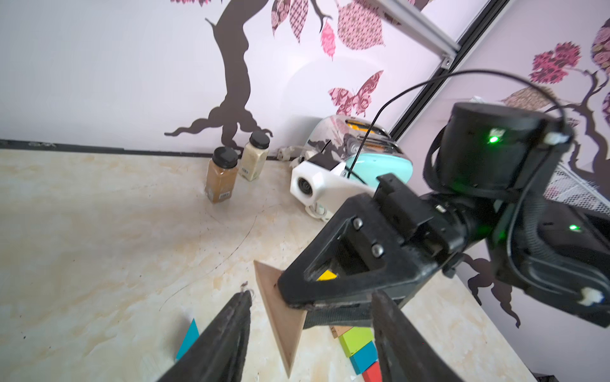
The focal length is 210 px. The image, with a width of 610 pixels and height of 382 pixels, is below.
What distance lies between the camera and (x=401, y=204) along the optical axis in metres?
0.14

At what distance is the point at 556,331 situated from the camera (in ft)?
1.70

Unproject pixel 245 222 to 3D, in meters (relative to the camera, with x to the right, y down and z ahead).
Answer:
(-0.124, 0.075, 0.434)

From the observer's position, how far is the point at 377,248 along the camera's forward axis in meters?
0.13

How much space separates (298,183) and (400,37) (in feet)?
1.84

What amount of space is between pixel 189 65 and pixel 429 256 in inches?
18.62

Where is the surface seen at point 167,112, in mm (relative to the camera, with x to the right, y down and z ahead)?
(-287, -137, 438)

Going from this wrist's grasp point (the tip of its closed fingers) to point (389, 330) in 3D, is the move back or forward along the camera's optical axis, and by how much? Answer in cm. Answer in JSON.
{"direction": "back", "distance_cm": 2.1}

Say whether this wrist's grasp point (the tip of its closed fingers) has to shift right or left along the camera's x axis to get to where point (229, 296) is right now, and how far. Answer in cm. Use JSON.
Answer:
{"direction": "left", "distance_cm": 12.2}

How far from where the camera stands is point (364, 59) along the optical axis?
561mm

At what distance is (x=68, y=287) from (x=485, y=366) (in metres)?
0.75

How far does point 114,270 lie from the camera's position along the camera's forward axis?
293mm

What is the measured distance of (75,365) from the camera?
228mm

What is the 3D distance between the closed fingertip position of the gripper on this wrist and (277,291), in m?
0.03

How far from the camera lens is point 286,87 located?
1.703 ft

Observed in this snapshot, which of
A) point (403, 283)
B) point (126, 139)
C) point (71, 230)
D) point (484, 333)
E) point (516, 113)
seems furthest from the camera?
point (484, 333)

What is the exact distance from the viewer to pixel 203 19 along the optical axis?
365 mm

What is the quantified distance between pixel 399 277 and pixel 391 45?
0.62 m

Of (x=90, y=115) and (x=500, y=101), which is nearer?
(x=90, y=115)

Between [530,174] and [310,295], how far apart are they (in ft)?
0.57

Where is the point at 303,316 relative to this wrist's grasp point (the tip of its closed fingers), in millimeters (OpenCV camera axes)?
(-2, 17, 20)

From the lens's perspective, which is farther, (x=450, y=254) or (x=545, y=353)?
(x=545, y=353)

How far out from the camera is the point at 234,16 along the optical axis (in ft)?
1.25

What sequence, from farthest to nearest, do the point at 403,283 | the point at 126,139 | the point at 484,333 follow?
the point at 484,333 > the point at 126,139 > the point at 403,283

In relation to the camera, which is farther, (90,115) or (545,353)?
(545,353)

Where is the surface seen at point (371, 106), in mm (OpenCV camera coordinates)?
(212, -232, 694)

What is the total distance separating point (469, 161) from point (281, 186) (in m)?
0.43
